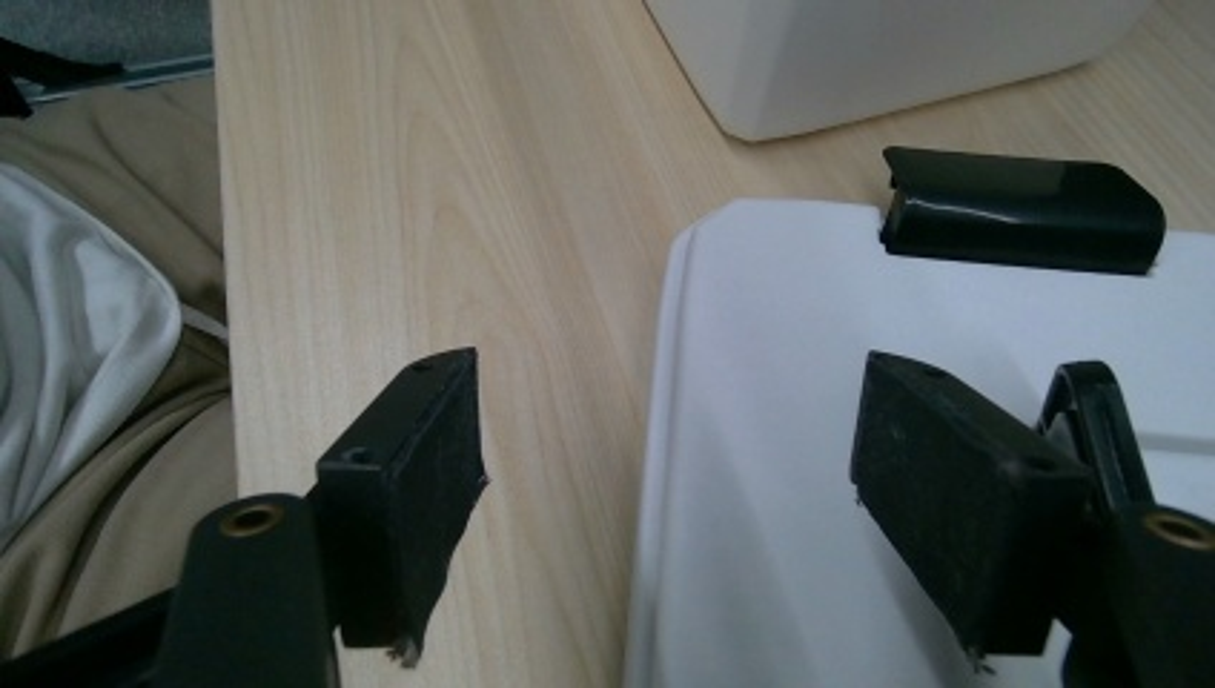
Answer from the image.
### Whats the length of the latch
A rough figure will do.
Probably 7 centimetres.

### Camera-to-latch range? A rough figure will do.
Roughly 16 centimetres.

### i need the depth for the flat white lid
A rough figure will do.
Around 14 centimetres.

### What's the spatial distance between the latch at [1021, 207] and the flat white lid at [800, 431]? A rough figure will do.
About 9 centimetres.

